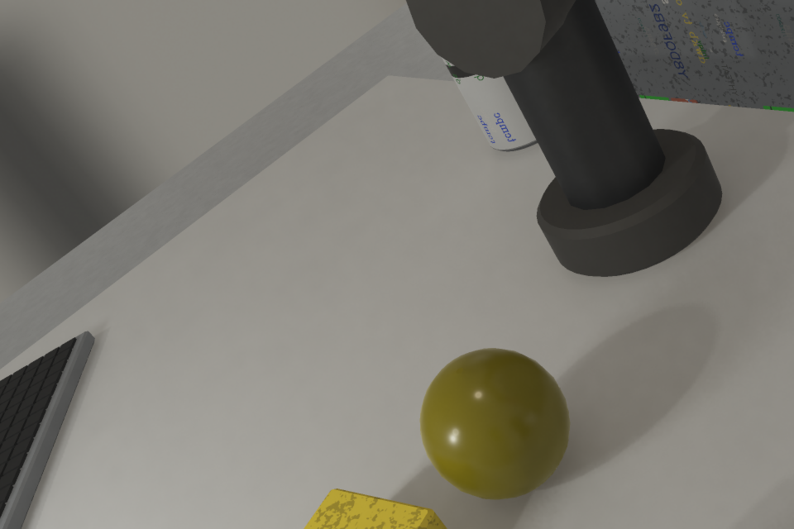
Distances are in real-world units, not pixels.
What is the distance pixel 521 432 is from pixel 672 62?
786 millimetres

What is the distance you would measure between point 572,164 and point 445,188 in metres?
0.23

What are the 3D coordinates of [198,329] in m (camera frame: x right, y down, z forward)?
(-0.168, 0.055, 0.736)

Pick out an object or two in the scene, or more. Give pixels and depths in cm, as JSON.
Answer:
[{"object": "ball", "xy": [495, 423], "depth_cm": 35.8}]

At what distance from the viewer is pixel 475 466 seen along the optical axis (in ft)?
1.19

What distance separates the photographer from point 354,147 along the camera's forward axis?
2.941ft

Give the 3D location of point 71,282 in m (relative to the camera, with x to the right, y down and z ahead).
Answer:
(-1.525, 0.083, 4.081)

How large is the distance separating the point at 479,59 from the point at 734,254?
0.542 feet

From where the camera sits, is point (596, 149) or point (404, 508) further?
point (596, 149)

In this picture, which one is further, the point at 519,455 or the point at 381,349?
the point at 381,349

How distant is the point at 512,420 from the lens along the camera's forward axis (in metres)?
0.36

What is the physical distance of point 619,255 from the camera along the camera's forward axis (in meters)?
0.47

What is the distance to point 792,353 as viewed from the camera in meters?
0.38

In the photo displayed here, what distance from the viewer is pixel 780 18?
848mm

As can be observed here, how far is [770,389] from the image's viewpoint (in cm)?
36.8

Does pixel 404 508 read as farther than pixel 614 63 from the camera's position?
No

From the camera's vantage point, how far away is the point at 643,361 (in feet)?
1.39

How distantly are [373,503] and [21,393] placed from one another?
1.670 ft
